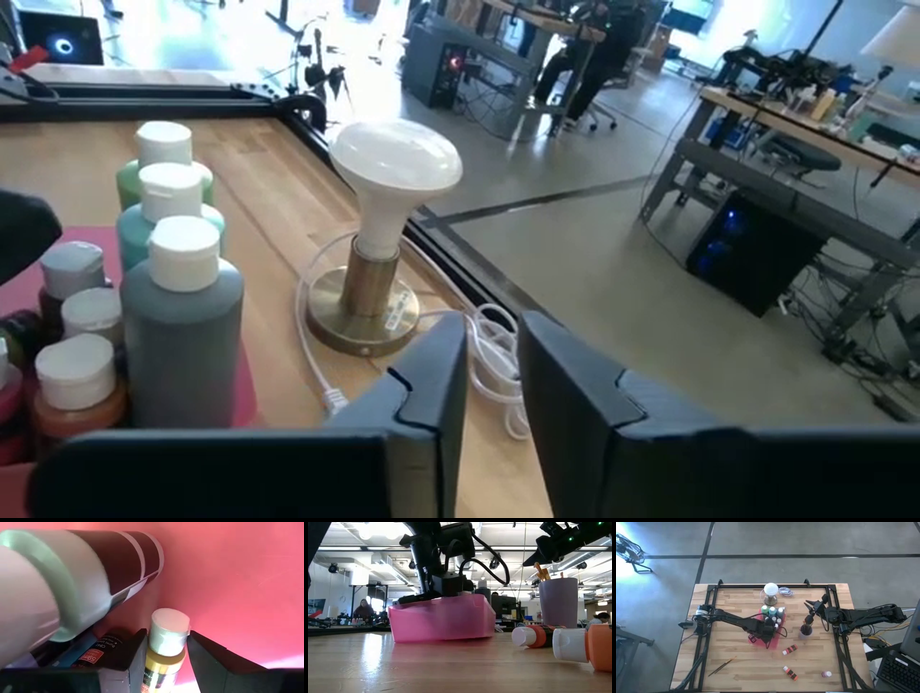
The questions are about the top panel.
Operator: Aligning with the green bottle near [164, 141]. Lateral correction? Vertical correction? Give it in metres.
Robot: That's 0.169 m to the left and 0.025 m up.
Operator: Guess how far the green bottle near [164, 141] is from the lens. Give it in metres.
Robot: Looks like 0.250 m.
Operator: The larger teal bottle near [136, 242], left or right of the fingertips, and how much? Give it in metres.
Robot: 0.162 m to the left, more or less.
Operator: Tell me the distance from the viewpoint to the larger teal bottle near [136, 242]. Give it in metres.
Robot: Roughly 0.218 m.
